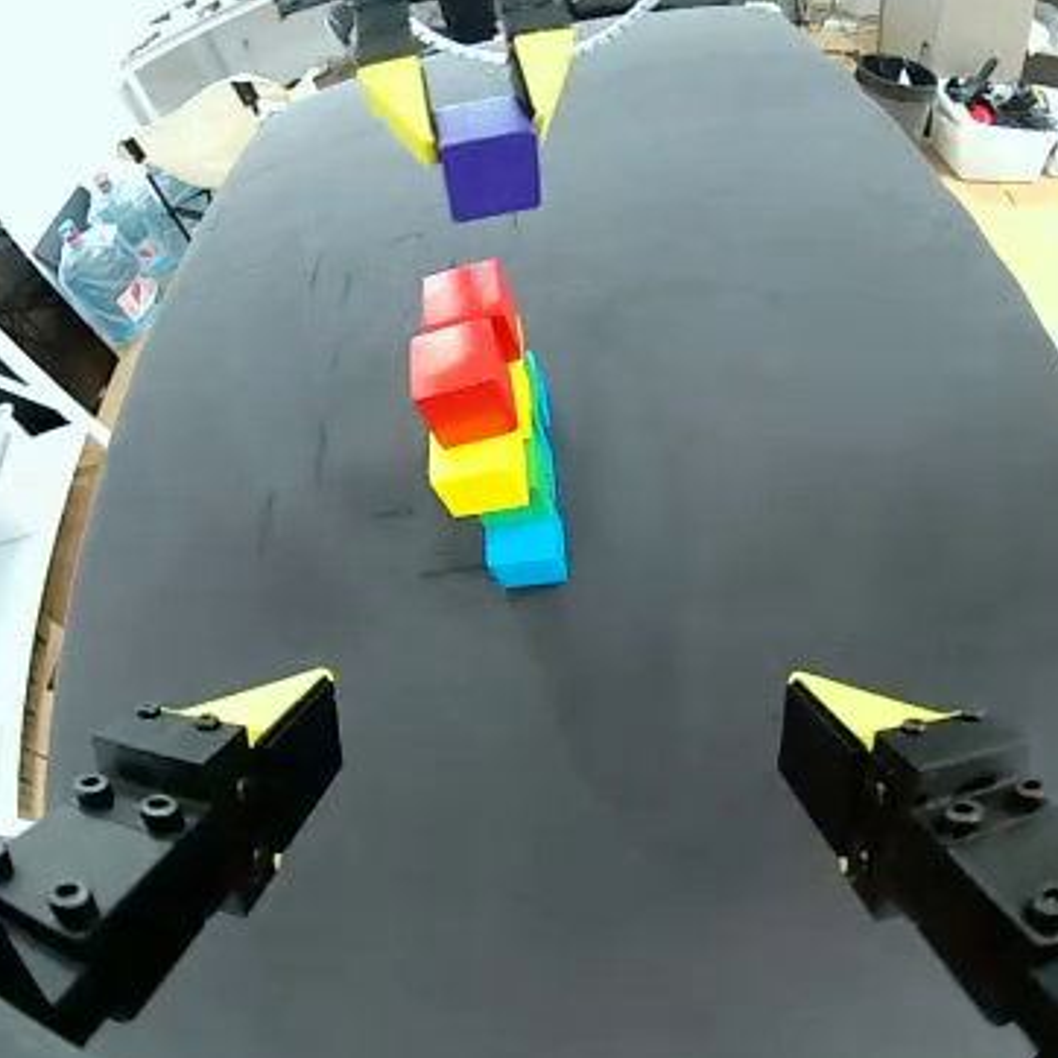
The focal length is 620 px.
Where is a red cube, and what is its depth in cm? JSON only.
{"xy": [474, 290], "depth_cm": 23.4}
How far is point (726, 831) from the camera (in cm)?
21.3
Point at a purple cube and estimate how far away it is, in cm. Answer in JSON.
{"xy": [486, 138], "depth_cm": 16.9}
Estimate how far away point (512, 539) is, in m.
0.264
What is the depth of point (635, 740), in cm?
24.0
